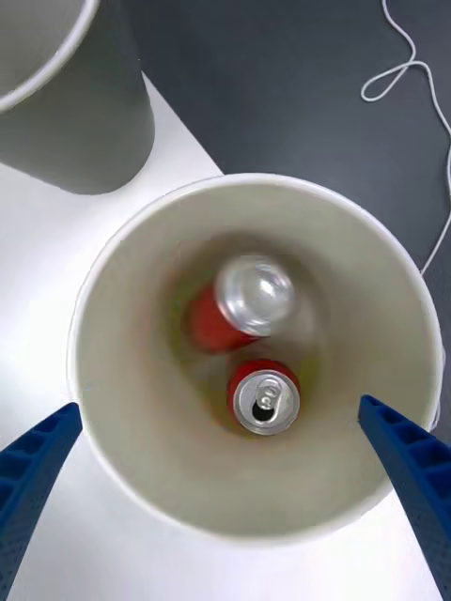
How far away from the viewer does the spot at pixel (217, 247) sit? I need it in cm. Around 31.4 cm.
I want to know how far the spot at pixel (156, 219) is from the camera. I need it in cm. Around 21.6 cm.
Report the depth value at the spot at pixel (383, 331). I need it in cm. Around 26.2 cm.
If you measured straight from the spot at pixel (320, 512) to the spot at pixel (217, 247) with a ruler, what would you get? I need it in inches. Around 8.1 in.
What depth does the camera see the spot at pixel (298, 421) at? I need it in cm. Around 32.7 cm.
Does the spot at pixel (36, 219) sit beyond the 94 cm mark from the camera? No.
